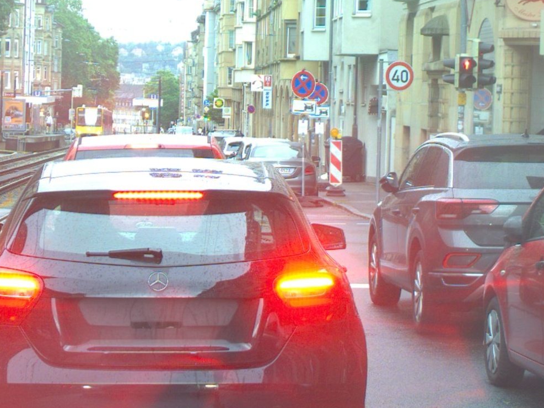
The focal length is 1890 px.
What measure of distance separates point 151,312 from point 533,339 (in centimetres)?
405

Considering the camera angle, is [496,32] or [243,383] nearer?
[243,383]

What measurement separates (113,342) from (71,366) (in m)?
0.19

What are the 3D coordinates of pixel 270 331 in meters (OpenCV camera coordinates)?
(0.00, 0.51, 7.61)

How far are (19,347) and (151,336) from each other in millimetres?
542

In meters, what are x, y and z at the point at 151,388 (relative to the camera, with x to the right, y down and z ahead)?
(-0.48, 0.73, 7.53)

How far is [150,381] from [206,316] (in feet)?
1.12

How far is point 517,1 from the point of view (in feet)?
119

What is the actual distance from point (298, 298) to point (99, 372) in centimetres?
85

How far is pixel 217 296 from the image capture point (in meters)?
7.58

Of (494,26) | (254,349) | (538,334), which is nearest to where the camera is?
(254,349)

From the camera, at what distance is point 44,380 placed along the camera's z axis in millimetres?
7551

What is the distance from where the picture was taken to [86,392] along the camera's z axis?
24.6ft

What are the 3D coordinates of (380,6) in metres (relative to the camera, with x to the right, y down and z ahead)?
(3.39, -6.12, 59.15)

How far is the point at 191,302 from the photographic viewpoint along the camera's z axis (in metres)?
7.58

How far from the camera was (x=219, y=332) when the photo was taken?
298 inches

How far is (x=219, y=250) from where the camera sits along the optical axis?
25.0 ft

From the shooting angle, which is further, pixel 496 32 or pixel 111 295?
pixel 496 32

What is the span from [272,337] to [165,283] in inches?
19.7

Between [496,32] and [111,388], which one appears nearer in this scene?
[111,388]

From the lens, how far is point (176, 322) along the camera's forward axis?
24.8 ft

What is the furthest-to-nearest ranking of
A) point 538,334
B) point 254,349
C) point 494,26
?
point 494,26 > point 538,334 > point 254,349

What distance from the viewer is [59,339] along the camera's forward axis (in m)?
7.53
